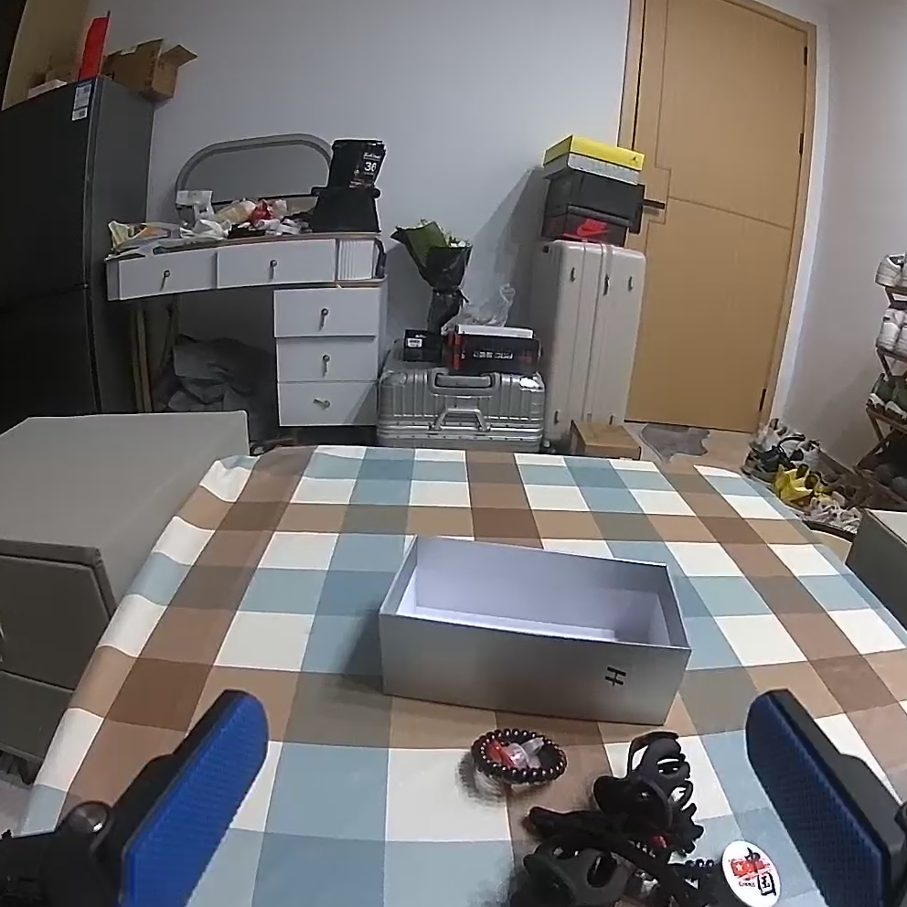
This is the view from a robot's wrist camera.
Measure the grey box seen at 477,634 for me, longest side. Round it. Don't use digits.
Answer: Eighteen centimetres
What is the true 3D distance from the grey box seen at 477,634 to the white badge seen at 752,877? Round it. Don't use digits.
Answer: Twenty centimetres
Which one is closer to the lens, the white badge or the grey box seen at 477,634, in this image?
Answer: The white badge
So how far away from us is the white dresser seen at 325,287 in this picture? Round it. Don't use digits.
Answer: One hundred fifty-four centimetres
